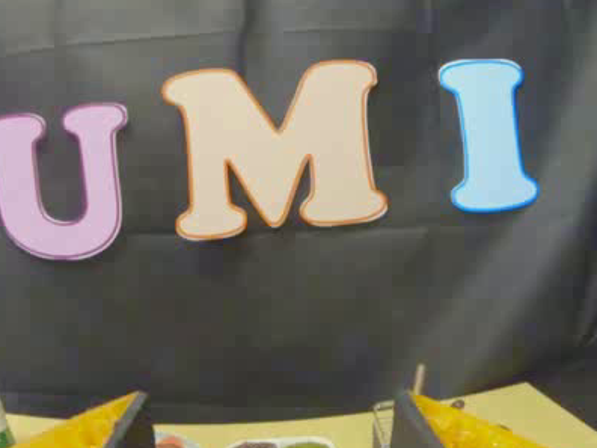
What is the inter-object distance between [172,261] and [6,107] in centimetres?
49.0

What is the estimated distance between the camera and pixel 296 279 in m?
0.867

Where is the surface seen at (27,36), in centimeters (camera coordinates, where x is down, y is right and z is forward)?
(-43.4, -55.0, 83.2)

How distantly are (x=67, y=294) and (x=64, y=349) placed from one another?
0.415 feet

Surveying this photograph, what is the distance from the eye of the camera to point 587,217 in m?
0.838

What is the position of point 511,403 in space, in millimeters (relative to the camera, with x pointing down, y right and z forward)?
(379, 392, 794)

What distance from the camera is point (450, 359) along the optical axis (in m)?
0.869

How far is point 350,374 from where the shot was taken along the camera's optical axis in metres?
0.877

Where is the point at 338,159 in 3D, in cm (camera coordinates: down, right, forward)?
(-13.1, 7.1, 86.4)

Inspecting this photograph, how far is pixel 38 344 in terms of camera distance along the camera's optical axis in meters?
0.850

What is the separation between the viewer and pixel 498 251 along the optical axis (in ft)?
2.867

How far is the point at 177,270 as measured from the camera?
859mm

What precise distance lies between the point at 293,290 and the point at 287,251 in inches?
3.18

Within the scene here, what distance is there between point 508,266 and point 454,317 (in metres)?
0.150

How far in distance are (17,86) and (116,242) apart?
418mm

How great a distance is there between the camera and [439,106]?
871 mm

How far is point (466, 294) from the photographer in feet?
2.867

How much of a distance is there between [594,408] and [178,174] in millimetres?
1034
